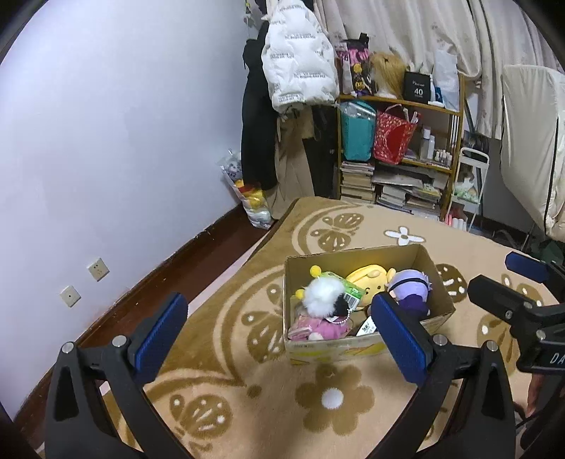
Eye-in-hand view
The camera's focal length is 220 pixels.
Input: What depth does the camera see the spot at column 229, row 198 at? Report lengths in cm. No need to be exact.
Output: Around 134 centimetres.
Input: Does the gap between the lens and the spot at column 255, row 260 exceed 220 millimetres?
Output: Yes.
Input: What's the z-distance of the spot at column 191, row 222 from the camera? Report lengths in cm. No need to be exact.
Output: Depth: 115 centimetres.
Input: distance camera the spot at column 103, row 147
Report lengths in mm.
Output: It's roughly 627 millimetres from the lens.
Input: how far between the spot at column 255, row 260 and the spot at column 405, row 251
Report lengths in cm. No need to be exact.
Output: The distance is about 33 centimetres.
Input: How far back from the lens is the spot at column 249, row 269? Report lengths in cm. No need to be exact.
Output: Depth: 49 centimetres.
